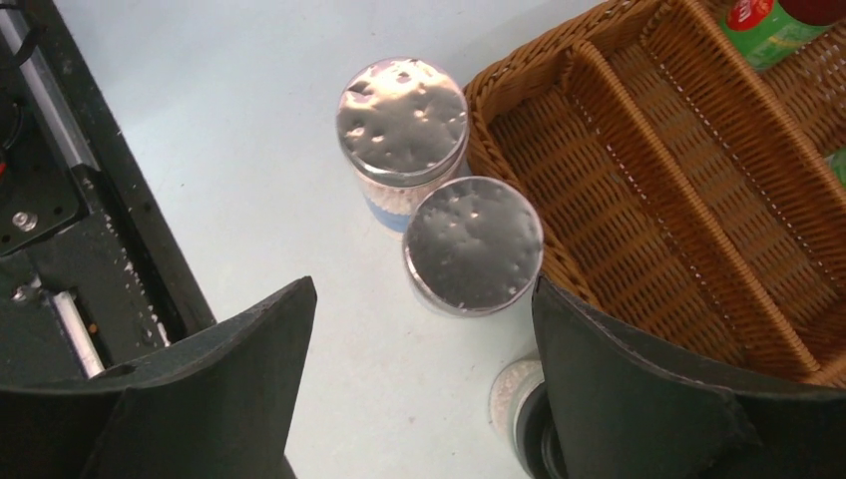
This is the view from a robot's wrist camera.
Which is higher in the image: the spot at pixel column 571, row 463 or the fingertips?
The fingertips

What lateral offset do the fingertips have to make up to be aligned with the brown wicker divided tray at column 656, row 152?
Right 151 mm

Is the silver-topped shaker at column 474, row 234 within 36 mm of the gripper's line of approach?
Yes

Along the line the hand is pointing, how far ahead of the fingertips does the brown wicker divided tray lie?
137 mm

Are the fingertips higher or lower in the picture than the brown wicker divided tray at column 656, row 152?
Lower

